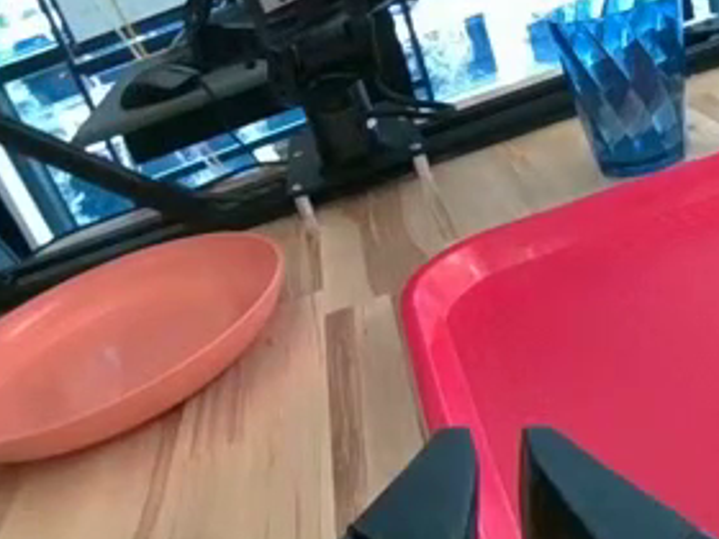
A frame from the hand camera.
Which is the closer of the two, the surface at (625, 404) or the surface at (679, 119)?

surface at (625, 404)

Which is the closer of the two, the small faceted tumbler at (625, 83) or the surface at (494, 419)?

surface at (494, 419)

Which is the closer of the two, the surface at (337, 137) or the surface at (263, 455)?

surface at (263, 455)

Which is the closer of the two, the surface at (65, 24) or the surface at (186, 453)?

surface at (186, 453)

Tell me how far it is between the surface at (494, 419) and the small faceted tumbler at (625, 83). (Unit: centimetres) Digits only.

28.4

